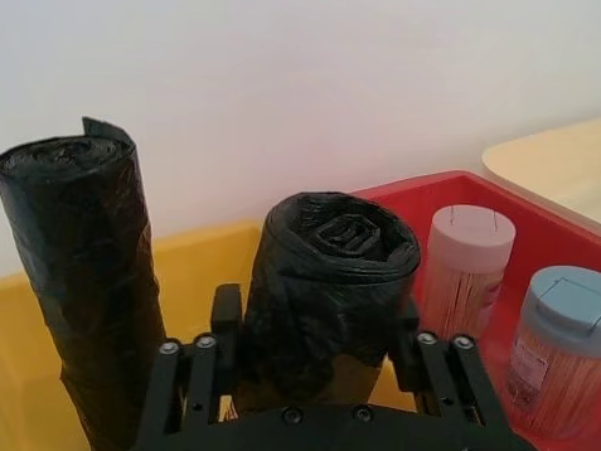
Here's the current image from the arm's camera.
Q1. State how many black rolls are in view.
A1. There are two black rolls.

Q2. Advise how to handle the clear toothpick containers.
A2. Keep upright with the lid closed.

Q3. please estimate depth for point (300, 97)
(in centimetres) No need to be exact. Say it as you would aloud.
A3. Forty centimetres.

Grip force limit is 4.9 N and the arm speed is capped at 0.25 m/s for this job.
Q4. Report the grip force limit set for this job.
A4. The grip force limit is 4.9 N.

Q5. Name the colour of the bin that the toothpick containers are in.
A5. The bin is red.

